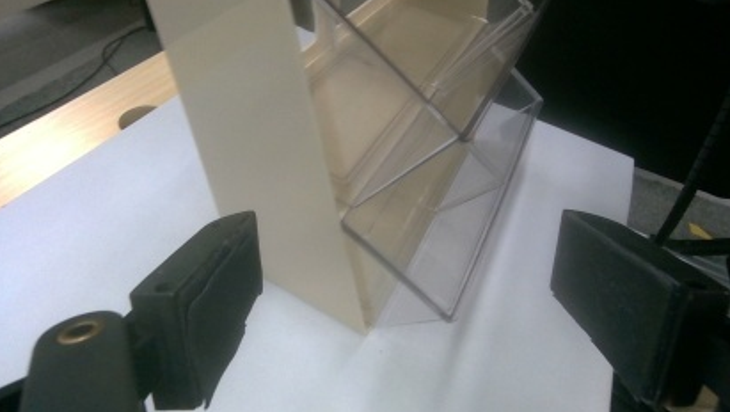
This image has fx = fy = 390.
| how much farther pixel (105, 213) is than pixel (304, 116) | 6.9 inches |
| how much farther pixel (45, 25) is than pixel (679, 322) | 63.2 inches |
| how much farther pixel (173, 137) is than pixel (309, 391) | 5.2 inches |
